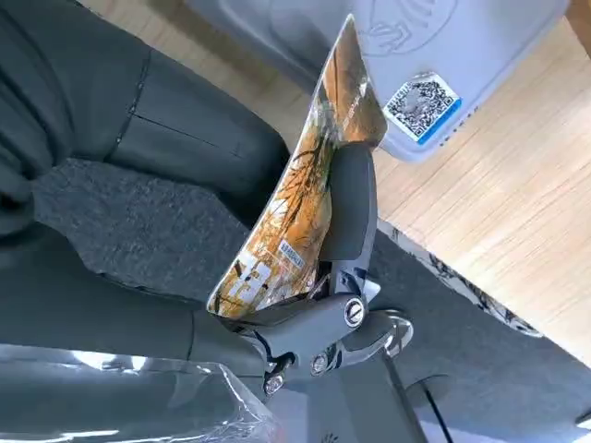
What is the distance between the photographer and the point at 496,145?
0.202 m

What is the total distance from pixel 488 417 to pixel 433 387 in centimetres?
81.0

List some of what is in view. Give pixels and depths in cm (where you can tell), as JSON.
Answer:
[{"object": "sensor", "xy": [464, 38], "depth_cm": 13.3}, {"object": "card", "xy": [302, 208]}]

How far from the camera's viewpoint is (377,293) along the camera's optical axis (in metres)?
1.460

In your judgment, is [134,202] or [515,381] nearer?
[134,202]

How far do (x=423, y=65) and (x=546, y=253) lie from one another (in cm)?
19.7

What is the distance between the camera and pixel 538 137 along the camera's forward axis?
0.671 ft

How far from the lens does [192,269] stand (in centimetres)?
122.4

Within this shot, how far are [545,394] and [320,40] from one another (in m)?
3.086

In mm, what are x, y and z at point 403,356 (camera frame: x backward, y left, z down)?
(-1802, -492, 620)

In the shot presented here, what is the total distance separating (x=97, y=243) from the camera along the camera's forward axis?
1101mm

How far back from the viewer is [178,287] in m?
1.255

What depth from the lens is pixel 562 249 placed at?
0.267 m

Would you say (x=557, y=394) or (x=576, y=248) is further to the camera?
(x=557, y=394)

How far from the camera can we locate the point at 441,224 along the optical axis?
22.8 centimetres

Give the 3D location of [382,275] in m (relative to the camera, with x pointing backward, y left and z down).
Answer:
(-1.424, -0.314, 0.194)

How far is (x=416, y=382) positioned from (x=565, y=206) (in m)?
1.978

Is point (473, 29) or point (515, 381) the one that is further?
point (515, 381)
